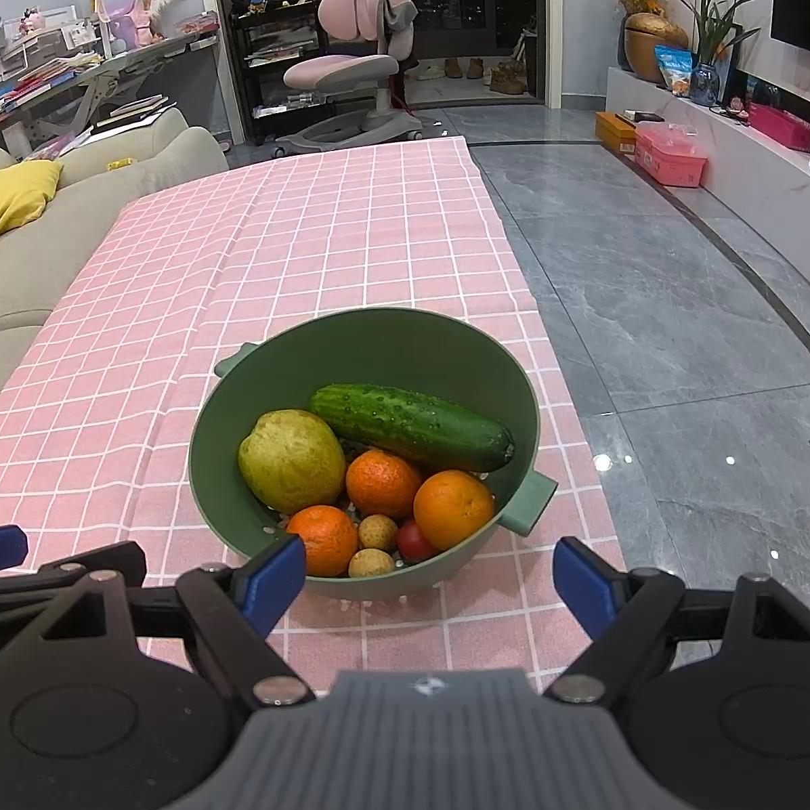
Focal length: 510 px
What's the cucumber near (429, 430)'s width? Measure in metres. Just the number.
0.038
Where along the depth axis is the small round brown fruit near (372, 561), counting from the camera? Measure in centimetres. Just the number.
27.5
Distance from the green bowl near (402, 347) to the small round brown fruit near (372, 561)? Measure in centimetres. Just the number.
14.9
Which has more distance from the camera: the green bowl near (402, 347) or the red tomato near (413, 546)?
green bowl
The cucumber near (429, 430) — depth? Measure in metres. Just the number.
0.276
